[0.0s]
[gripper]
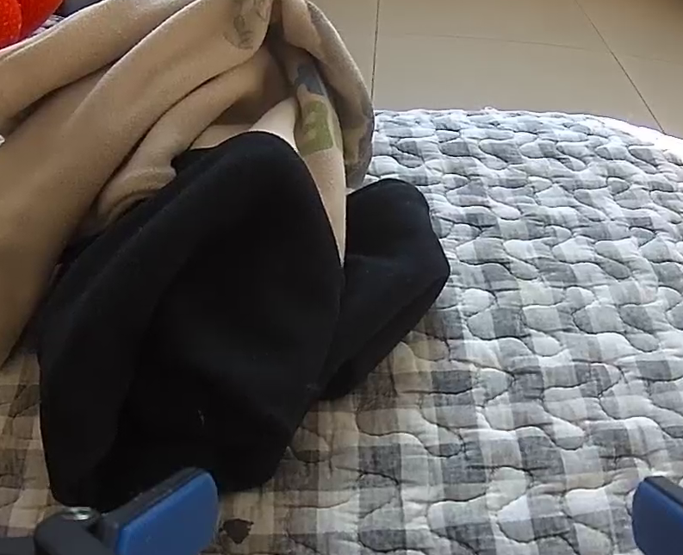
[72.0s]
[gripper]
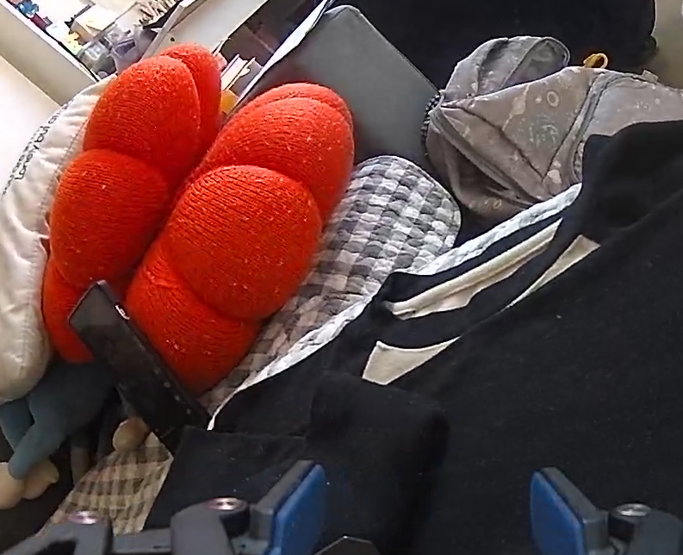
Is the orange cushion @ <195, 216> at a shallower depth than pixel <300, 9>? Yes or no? Yes.
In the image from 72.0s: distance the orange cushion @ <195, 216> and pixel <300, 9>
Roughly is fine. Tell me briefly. Around 1511 millimeters.
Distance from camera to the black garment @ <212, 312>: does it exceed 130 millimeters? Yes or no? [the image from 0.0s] Yes.
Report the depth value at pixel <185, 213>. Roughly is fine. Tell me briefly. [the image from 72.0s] 533 millimeters or so.
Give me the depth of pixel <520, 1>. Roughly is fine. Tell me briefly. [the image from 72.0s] 927 millimeters from the camera.
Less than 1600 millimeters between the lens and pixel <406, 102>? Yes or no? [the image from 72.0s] Yes.
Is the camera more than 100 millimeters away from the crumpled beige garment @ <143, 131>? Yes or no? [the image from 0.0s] Yes.
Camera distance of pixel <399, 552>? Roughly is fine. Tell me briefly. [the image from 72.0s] Roughly 205 millimeters from the viewpoint.
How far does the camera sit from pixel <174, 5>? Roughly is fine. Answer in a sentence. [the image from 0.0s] Its depth is about 277 millimeters.
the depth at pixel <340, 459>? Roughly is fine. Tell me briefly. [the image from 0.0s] Looks like 232 millimeters.
